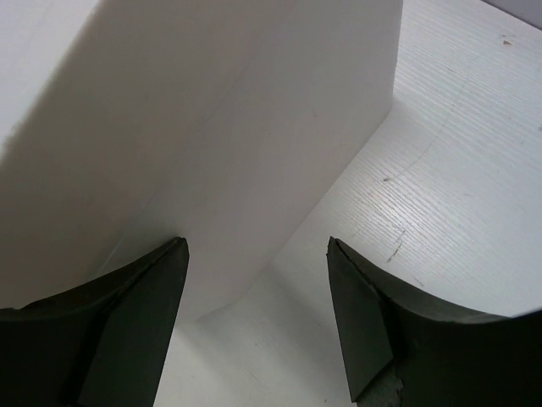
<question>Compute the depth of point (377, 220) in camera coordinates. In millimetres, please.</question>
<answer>308 millimetres</answer>
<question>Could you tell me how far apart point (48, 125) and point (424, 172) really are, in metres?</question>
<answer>0.295 metres</answer>
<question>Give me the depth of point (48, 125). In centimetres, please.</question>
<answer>7.2 centimetres</answer>
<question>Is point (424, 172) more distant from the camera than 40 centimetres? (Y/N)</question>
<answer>N</answer>
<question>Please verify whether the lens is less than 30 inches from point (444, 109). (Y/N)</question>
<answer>Y</answer>
